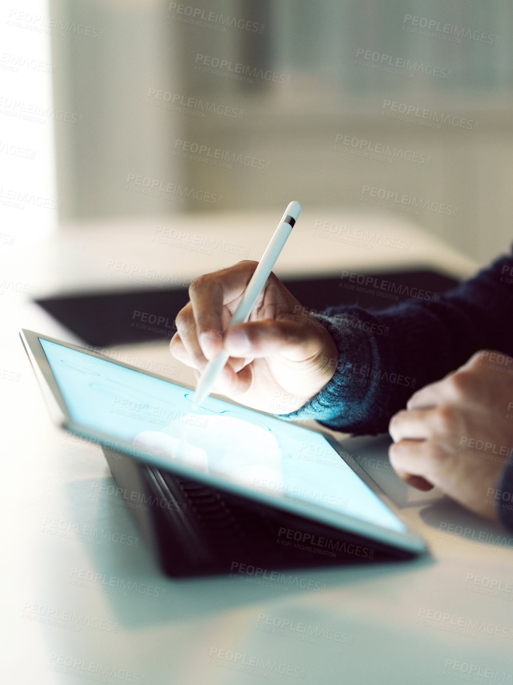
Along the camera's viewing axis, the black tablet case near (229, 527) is 0.564 m out.
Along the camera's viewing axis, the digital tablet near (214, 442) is 0.607 m out.
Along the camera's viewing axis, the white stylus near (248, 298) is 0.671 m out.
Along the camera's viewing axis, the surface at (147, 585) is 0.539 m out.
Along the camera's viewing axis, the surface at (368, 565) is 0.563 m out.
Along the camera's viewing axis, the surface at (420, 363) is 0.822 m out.
